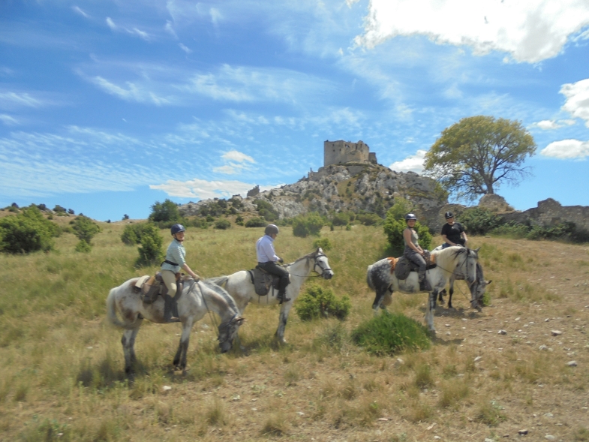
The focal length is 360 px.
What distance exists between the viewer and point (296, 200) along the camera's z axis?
7088 cm

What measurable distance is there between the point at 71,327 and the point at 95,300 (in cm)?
150

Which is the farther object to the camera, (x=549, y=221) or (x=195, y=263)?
(x=549, y=221)

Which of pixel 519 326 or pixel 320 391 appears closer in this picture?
pixel 320 391

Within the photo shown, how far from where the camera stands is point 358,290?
11929mm

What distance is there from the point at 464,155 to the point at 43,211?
171ft

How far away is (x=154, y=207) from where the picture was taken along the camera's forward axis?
1596 inches

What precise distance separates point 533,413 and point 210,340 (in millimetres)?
5530

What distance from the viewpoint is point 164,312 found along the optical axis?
615cm

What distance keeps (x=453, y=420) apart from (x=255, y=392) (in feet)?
8.97

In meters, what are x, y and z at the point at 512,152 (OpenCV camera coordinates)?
(19.70, -6.15, 32.97)

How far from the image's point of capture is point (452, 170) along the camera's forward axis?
35.6m

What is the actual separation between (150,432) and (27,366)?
13.3 feet

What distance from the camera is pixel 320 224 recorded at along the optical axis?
25.3m

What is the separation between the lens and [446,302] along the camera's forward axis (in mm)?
10393

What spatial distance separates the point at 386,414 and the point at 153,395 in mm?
3297

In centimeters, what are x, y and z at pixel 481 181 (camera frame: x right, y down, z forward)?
(1773, -369, 3468)

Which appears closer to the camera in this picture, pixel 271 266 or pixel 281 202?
pixel 271 266

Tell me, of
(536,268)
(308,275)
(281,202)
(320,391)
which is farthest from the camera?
(281,202)

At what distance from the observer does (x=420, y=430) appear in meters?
4.19

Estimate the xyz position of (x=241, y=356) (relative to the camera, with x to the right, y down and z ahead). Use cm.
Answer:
(-101, 257, 692)

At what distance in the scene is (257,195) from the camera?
67686mm

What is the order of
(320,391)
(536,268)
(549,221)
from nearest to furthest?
(320,391)
(536,268)
(549,221)
